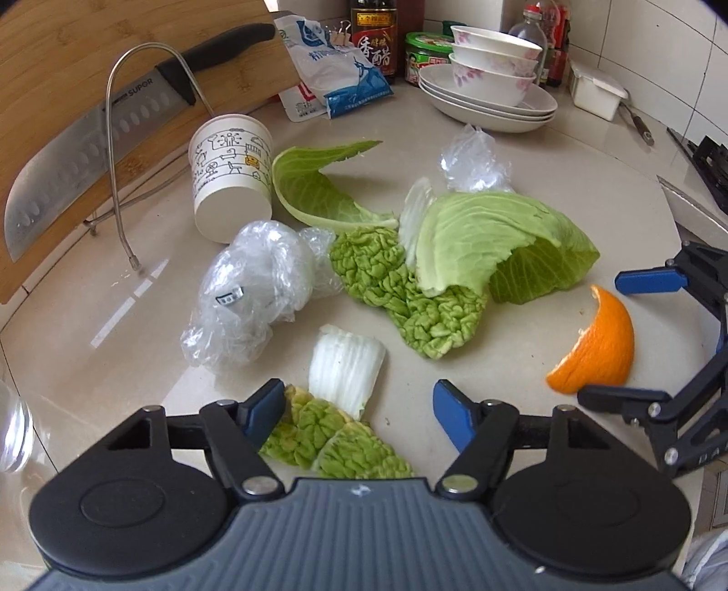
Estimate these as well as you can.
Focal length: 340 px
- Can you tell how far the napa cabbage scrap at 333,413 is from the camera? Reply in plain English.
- The napa cabbage scrap at 333,413 is at a depth of 0.145 m.
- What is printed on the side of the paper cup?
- The paper cup has dark line drawings on a white background.
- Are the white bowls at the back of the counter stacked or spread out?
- The bowls are stacked on top of one another.
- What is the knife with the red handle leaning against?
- The handle is black; it's against a wooden board.
